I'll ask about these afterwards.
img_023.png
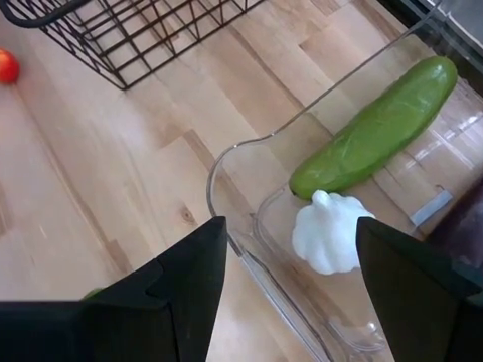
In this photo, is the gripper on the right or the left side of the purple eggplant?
Left.
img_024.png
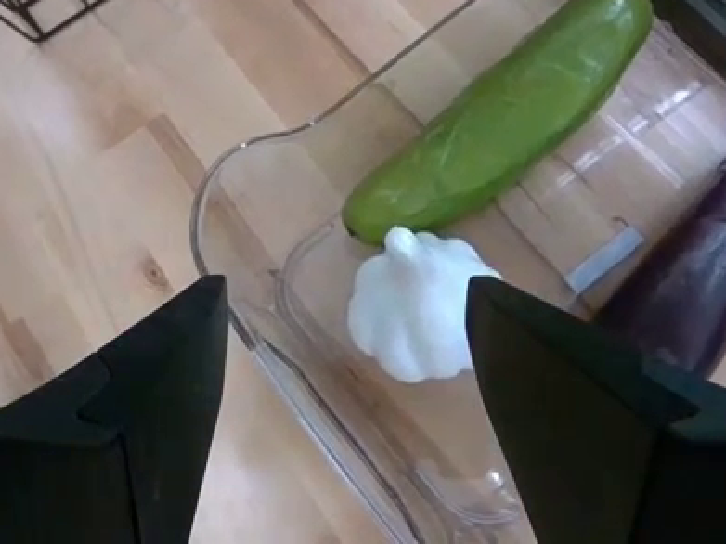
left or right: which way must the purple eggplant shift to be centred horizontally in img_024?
Left.
